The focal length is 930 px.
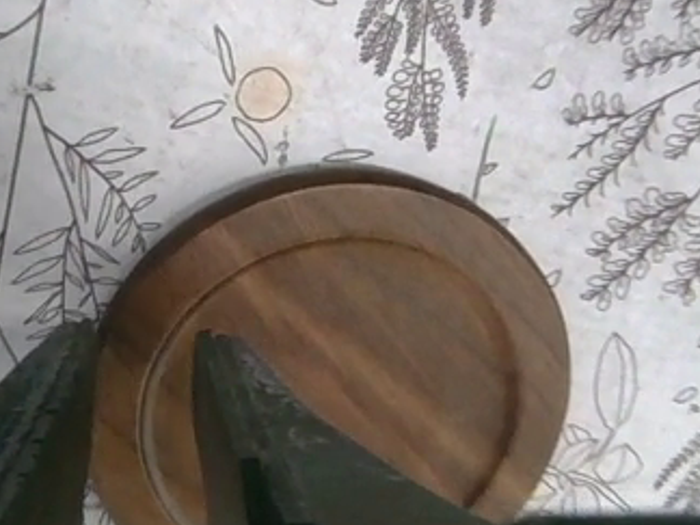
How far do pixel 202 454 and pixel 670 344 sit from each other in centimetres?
9.4

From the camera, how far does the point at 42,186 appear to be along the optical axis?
0.492 feet

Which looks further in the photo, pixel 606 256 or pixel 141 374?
pixel 606 256

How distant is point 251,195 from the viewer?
15.8 cm

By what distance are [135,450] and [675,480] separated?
112 mm

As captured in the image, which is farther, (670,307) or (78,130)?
(670,307)

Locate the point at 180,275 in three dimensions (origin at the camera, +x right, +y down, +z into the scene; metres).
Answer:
(-0.029, 0.002, 0.155)

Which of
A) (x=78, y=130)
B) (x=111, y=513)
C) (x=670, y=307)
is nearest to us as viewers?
(x=78, y=130)

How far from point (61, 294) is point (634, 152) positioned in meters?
0.105

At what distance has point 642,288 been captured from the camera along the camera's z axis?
0.618 ft

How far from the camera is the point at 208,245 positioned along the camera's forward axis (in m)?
0.154

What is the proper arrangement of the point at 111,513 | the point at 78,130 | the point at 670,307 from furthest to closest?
the point at 670,307, the point at 111,513, the point at 78,130

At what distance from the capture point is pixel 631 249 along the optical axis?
0.185 m

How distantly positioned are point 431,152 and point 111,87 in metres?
0.057

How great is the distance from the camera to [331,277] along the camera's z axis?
0.536 feet

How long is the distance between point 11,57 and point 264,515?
0.095 meters

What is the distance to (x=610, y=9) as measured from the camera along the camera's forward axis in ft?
0.548

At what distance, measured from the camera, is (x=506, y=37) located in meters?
0.164

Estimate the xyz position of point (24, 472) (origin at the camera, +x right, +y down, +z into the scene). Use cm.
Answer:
(-3.0, 2.0, 8.3)

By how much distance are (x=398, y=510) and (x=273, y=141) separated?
0.091 meters

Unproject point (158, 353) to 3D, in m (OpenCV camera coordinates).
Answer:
(-0.033, 0.016, 0.159)

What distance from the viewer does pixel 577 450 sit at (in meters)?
0.198

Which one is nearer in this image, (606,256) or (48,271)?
(48,271)
